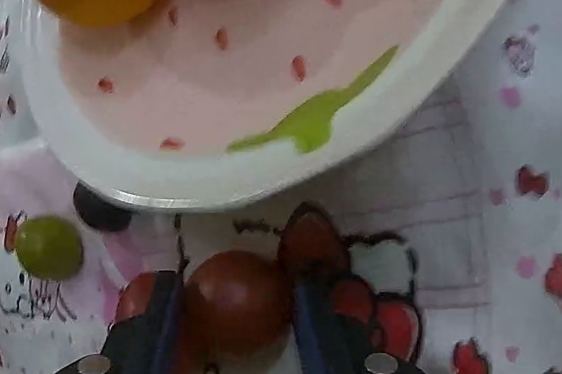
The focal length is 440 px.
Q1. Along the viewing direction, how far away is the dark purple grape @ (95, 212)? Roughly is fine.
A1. around 16 cm

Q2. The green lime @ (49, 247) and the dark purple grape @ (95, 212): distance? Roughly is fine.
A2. around 3 cm

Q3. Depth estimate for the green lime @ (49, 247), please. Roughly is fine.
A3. around 17 cm

